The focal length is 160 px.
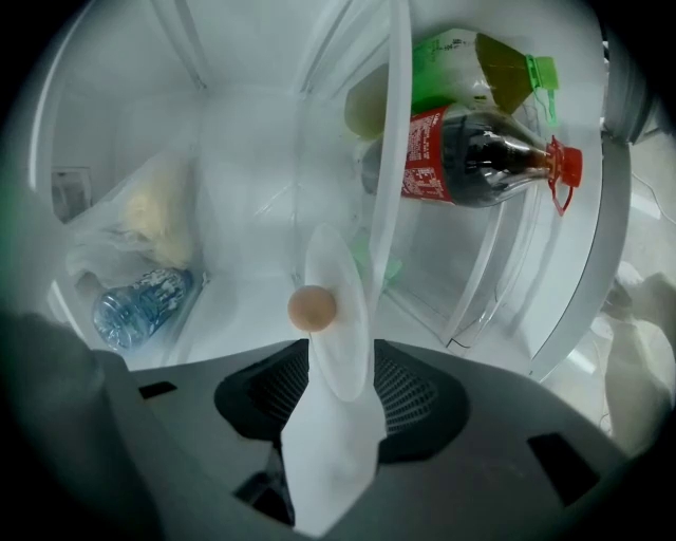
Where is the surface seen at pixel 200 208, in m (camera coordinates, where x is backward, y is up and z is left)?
(-0.233, 0.109, 0.257)

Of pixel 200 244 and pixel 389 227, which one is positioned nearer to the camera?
pixel 389 227

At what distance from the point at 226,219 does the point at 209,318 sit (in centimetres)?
18.3

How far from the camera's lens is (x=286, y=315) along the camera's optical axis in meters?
0.24

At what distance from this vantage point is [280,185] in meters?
0.28

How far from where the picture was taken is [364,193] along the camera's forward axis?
1.063ft

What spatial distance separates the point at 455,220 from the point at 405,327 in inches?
10.28

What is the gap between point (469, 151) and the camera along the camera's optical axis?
0.09 metres

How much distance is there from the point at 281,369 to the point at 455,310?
0.23m

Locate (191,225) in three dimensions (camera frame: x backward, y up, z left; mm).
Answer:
(-224, 75, 265)

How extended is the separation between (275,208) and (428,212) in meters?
0.36

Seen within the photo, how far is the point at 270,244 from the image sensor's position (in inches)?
12.45

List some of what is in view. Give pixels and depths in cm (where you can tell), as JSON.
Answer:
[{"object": "green-capped bottle", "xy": [475, 58]}, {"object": "plastic bag", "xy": [148, 223]}, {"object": "water bottle", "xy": [142, 306]}, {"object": "white plate", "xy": [341, 317]}, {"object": "cola bottle", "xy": [475, 159]}, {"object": "brown egg", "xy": [313, 309], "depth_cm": 12.7}]

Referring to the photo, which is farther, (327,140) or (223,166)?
(327,140)

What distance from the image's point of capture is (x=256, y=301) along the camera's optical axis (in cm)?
25.8

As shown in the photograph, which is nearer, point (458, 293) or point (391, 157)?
point (391, 157)

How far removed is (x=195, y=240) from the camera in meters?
0.24

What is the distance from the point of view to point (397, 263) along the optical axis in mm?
289
